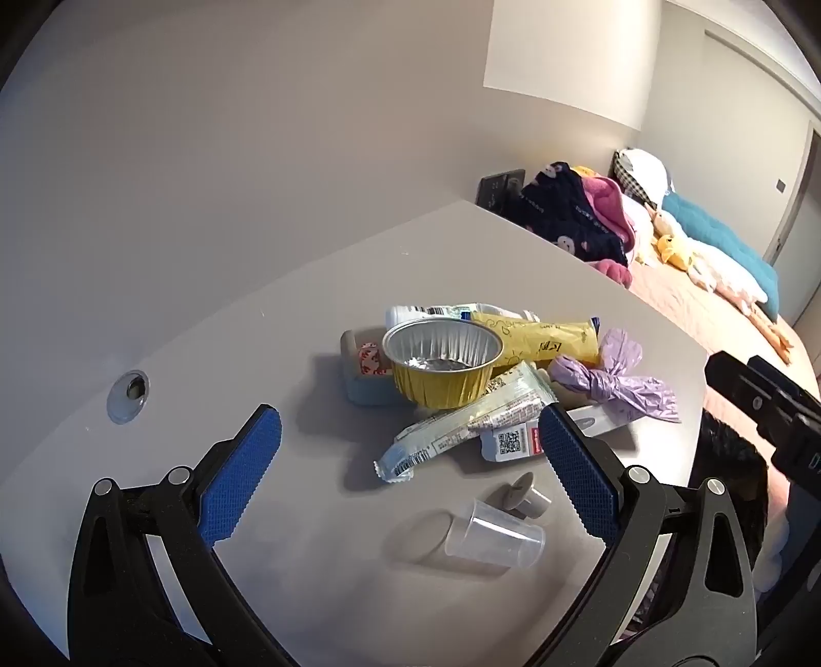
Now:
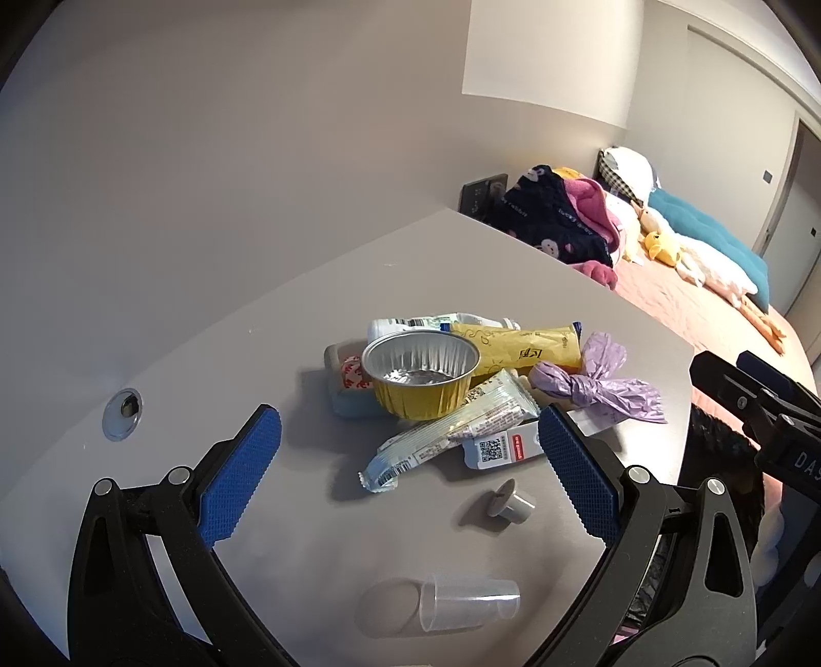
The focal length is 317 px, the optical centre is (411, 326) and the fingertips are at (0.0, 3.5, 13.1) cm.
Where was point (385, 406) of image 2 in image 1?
[404, 393]
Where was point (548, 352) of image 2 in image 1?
[567, 345]
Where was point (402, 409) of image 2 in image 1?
[422, 396]
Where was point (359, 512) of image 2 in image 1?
[372, 502]
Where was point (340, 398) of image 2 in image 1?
[356, 384]
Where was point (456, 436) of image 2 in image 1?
[476, 426]
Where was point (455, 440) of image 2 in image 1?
[475, 431]
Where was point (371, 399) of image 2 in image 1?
[389, 386]
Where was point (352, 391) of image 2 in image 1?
[369, 378]
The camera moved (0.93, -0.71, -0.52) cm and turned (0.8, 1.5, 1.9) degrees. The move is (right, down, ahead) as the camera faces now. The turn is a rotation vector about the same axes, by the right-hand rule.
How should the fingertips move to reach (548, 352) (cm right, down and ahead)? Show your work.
In image 1: (567, 345)
Lens distortion: too large to triangulate
Depth by eye ≈ 26.7 cm
Right of the camera ≈ 12.4 cm
Down from the camera ≈ 2.3 cm
Offset = (right, down, depth) − fingertips = (12.4, 2.3, 26.7) − (0.0, 3.5, 13.1) = (12.4, -1.2, 13.6) cm
Would the fingertips close on that exact spot? no
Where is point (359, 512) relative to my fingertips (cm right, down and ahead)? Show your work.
In image 1: (372, 502)
Lens distortion: too large to triangulate
Depth by eye ≈ 20.0 cm
Right of the camera ≈ -3.8 cm
Down from the camera ≈ 13.6 cm
Offset = (right, down, depth) − fingertips = (-3.8, 13.6, 20.0) − (0.0, 3.5, 13.1) = (-3.8, 10.1, 6.9) cm
Would the fingertips close on that exact spot? no
